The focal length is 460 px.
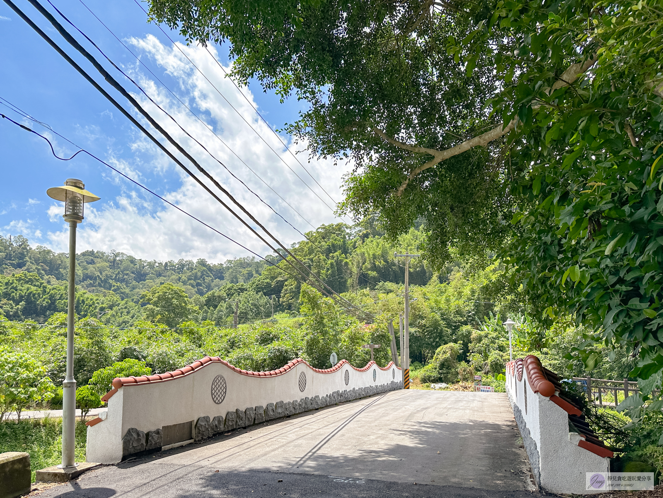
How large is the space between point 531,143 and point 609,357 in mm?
1753

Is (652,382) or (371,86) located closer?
(652,382)

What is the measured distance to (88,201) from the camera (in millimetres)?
7066

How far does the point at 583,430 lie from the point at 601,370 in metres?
20.3

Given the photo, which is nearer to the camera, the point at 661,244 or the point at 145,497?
the point at 661,244

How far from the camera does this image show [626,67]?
2.86 metres

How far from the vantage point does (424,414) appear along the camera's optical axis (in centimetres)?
1417

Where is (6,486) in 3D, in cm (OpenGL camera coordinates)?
(-369, -269, -525)

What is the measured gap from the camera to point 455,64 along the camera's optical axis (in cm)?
966

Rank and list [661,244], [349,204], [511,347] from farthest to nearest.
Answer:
[511,347] > [349,204] > [661,244]

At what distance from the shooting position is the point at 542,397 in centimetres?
541

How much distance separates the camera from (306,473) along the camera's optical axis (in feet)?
21.2

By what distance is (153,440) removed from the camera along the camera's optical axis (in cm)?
750

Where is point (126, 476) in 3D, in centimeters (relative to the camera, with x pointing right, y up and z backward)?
(-271, -301, -613)

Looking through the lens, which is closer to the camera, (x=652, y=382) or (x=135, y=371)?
(x=652, y=382)

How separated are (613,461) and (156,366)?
49.7ft

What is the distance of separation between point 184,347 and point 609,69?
1871 centimetres

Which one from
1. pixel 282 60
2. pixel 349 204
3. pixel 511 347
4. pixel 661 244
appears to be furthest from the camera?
pixel 511 347

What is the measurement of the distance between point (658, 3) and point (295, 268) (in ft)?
31.3

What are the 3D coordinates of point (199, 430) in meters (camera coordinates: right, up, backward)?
(-2.48, -3.40, -8.70)

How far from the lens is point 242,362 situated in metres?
19.3

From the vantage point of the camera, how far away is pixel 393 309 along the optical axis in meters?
51.4

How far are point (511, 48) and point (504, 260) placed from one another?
2856 millimetres
